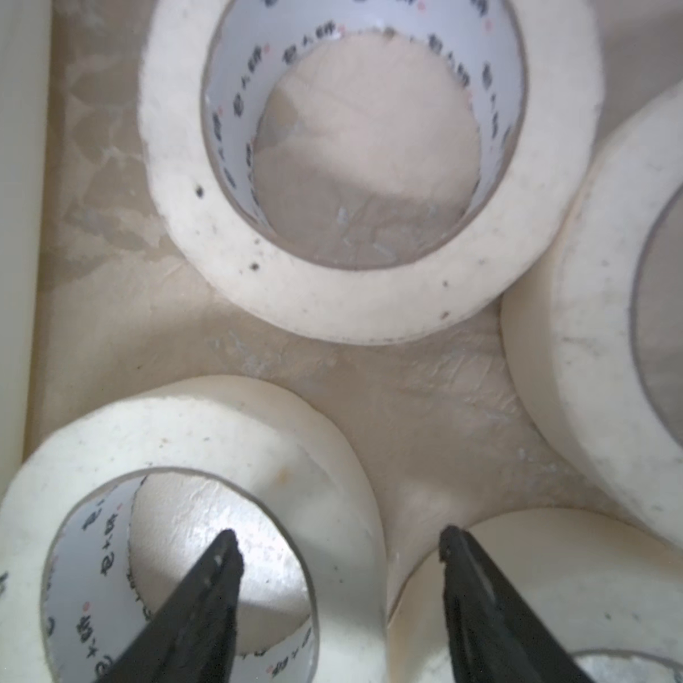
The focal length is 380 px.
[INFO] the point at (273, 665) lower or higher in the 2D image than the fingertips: lower
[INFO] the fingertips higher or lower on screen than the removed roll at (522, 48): lower
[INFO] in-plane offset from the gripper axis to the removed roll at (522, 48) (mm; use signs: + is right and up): (42, 105)
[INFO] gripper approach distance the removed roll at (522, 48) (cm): 4.9
